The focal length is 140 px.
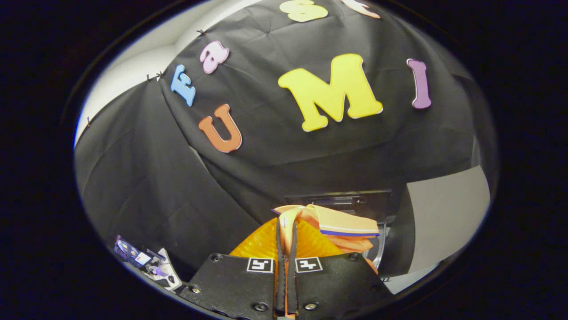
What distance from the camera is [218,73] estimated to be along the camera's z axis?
538 millimetres

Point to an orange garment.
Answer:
(341, 226)

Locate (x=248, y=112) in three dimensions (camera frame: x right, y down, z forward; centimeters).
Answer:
(-19.6, -27.8, 65.6)

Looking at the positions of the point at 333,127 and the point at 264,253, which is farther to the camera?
the point at 333,127

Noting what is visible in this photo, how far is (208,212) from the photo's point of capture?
0.889 metres

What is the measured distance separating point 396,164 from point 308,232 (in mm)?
769

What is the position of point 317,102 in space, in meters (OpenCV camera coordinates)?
(0.122, -0.278, 0.539)

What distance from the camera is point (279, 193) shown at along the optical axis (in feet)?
3.253

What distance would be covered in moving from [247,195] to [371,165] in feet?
3.028

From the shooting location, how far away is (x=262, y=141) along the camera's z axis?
0.745 m

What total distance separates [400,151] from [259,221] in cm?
129.7

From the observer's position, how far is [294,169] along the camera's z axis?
81.6 centimetres

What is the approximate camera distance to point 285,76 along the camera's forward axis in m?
0.494

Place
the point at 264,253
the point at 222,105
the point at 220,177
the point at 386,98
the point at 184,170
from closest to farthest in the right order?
the point at 264,253, the point at 386,98, the point at 222,105, the point at 184,170, the point at 220,177

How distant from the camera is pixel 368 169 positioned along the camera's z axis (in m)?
0.686

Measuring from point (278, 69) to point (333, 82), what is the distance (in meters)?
0.235

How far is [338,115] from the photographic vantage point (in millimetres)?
548

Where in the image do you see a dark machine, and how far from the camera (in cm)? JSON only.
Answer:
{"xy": [350, 200], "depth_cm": 39.4}

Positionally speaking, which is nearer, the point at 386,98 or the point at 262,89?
the point at 386,98
